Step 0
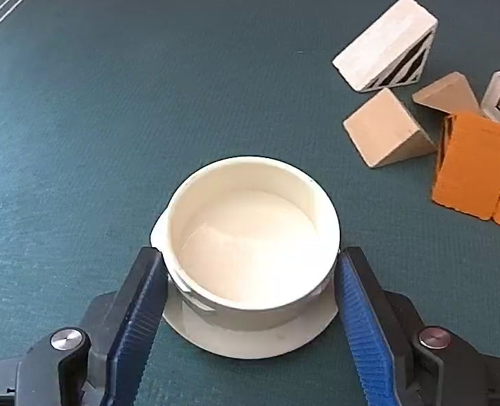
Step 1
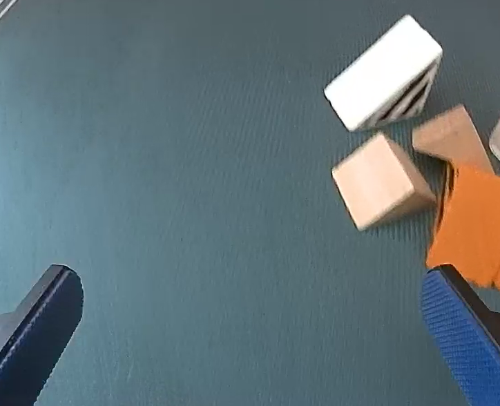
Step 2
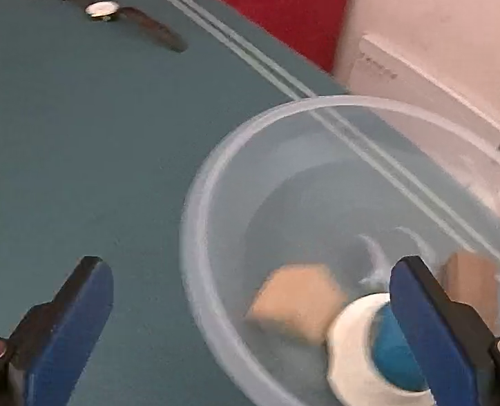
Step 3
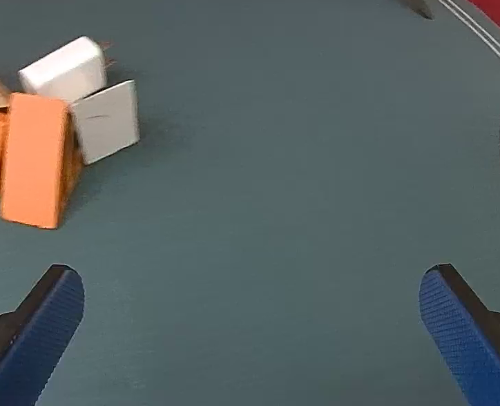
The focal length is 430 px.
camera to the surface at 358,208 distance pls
20.1 centimetres.
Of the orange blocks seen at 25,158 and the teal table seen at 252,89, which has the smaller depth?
The orange blocks.
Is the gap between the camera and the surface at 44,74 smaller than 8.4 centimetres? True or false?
False.
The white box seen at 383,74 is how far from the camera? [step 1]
18.3 centimetres.
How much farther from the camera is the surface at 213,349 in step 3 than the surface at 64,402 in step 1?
2.8 centimetres.
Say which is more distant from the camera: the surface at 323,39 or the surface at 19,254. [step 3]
The surface at 323,39.
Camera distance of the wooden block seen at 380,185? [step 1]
16.1 centimetres.
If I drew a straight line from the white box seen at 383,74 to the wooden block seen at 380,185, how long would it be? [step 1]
5.7 centimetres.
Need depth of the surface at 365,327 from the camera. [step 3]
16.6 centimetres.
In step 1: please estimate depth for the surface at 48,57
23.0 centimetres.
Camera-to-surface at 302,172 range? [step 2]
26.2 centimetres.
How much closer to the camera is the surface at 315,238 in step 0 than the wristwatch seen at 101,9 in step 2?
23.6 centimetres.
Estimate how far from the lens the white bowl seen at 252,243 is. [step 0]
13.0 centimetres.
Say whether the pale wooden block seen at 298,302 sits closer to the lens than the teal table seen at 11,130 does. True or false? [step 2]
True.
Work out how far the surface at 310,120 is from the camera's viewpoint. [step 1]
19.8 centimetres.
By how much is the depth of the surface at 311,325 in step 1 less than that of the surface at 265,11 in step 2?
57.5 centimetres.
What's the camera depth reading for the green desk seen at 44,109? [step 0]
20.1 centimetres.
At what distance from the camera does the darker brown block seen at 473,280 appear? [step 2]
20.6 centimetres.
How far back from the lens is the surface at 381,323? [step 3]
16.8 centimetres.
